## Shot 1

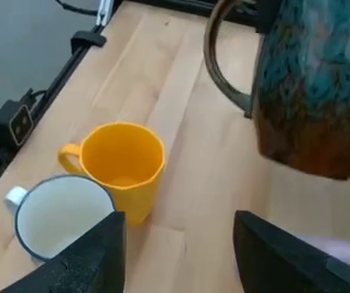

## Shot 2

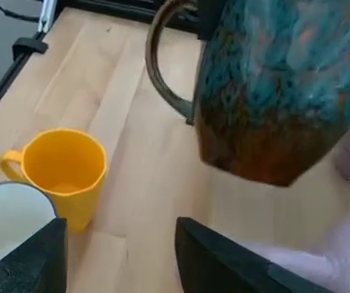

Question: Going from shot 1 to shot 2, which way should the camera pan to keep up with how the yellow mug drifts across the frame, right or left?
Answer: left

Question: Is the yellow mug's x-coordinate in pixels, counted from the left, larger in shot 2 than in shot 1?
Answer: no

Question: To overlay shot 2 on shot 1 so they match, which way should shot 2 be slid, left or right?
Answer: right

